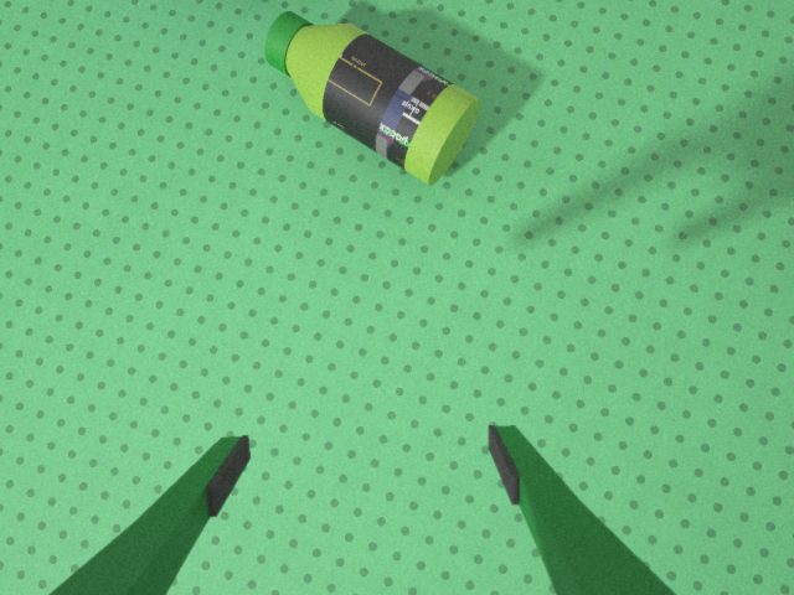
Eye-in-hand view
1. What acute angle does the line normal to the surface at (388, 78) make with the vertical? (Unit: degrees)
0
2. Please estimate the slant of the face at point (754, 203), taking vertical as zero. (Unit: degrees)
90
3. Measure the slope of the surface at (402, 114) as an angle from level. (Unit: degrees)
26
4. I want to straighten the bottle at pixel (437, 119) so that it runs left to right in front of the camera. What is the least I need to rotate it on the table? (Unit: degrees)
34
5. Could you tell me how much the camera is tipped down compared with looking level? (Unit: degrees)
81
